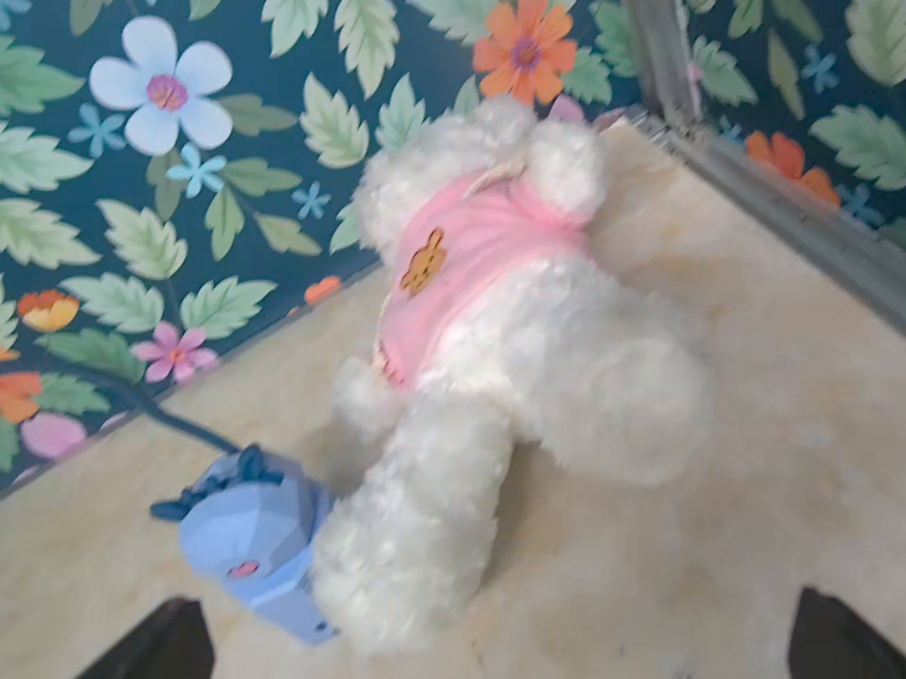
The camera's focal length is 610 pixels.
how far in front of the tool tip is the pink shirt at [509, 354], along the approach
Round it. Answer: 16 cm
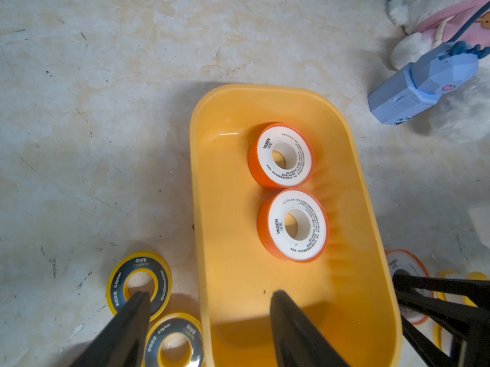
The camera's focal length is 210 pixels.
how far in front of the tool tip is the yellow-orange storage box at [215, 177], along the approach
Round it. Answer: 14 cm
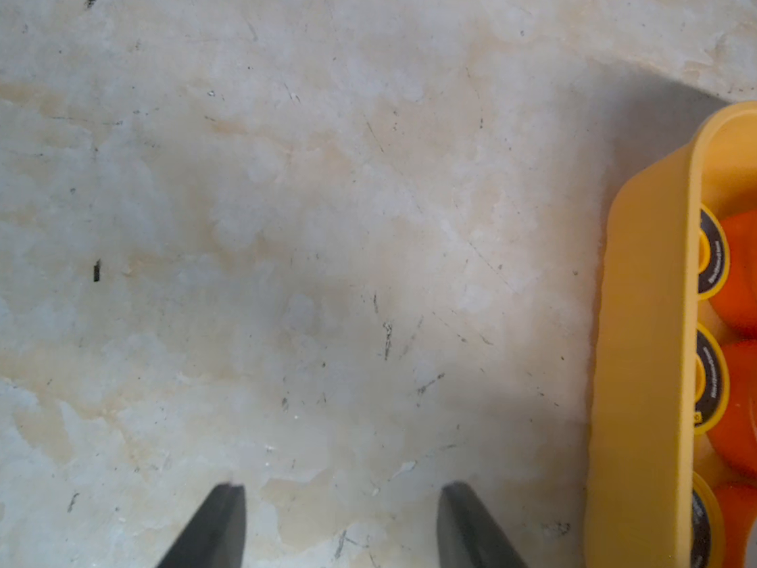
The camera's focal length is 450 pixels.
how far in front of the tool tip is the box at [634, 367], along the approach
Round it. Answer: 9 cm
